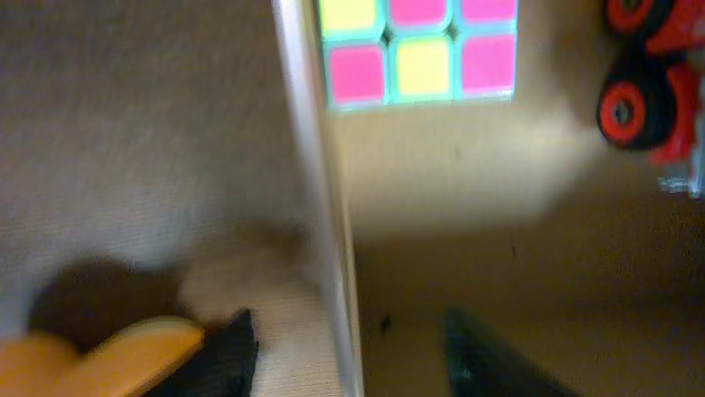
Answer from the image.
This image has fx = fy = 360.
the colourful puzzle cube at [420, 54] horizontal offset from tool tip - 2.0 cm to the right.
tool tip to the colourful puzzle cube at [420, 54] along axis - 3.7 cm.
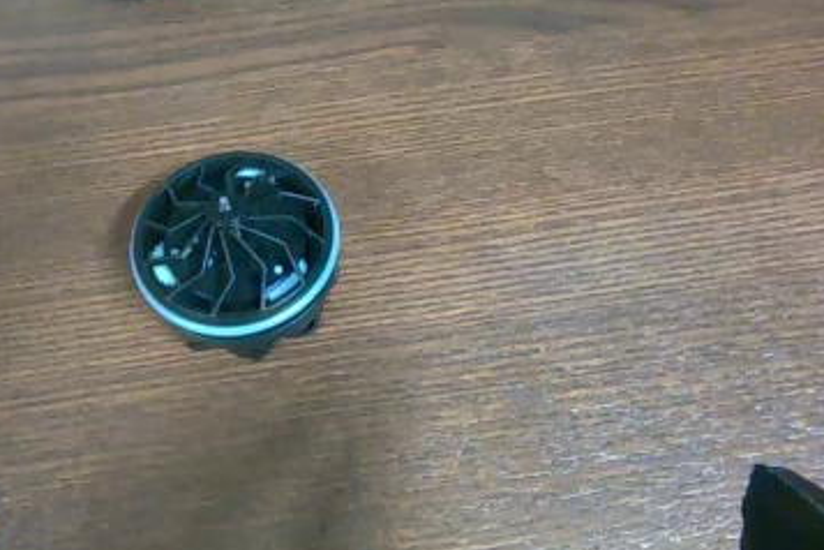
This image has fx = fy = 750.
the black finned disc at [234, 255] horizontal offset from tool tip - 2.7 cm to the left.
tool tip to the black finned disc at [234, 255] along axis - 9.4 cm.
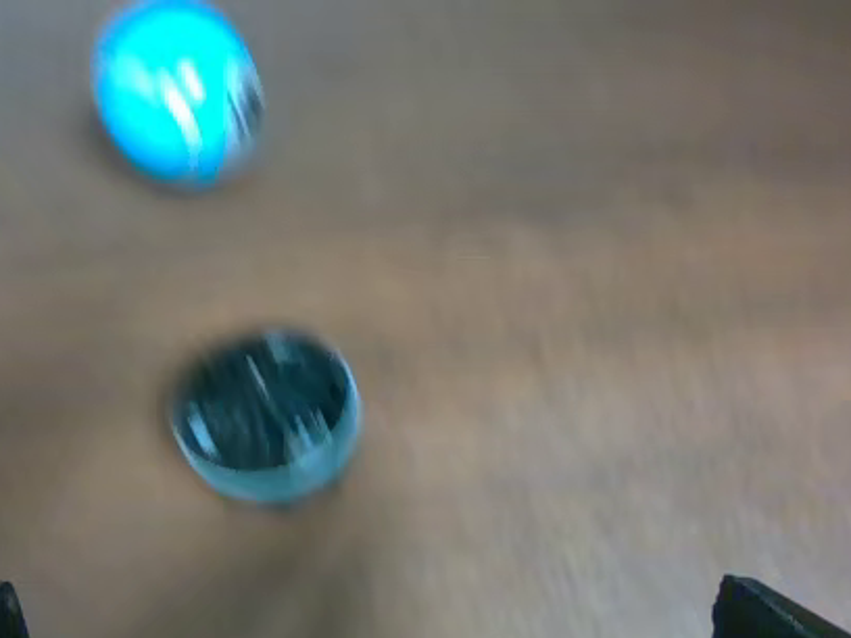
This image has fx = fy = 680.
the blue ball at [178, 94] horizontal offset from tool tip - 5.9 cm to the left.
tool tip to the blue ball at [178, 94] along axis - 17.3 cm.
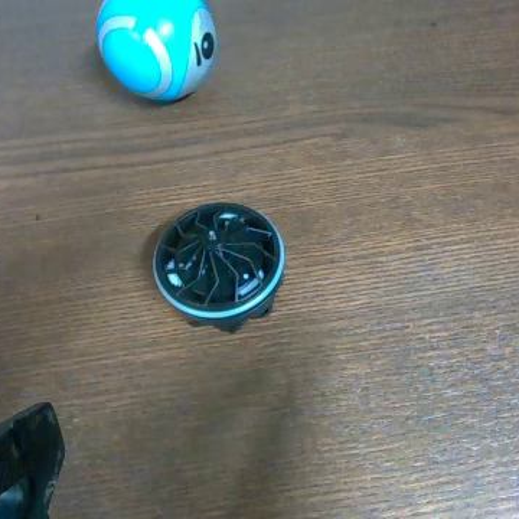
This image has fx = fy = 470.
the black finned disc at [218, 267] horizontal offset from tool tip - 2.7 cm to the left.
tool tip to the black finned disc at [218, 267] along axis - 9.4 cm.
